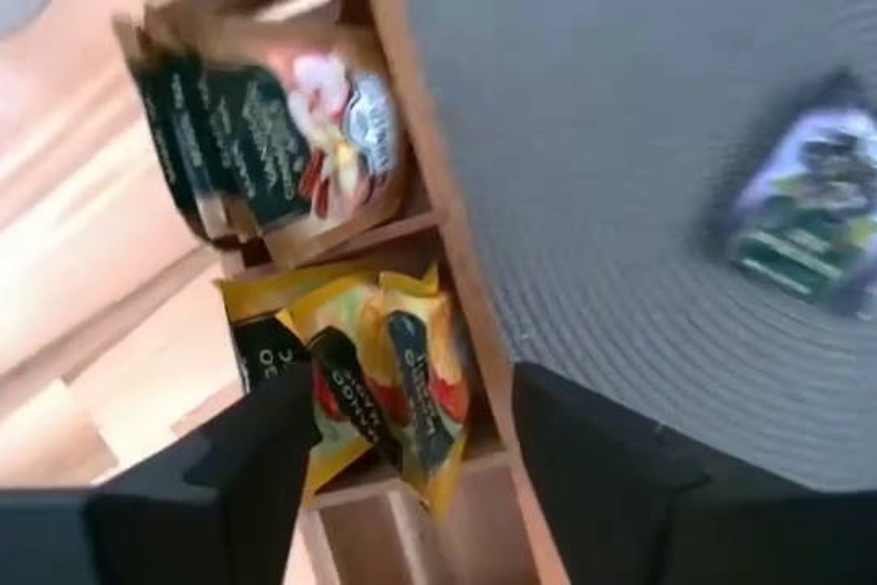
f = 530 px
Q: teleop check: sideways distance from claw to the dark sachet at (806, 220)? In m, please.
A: 0.147 m right or so.
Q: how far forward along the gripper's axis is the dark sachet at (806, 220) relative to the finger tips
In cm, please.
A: Still 8.9 cm.
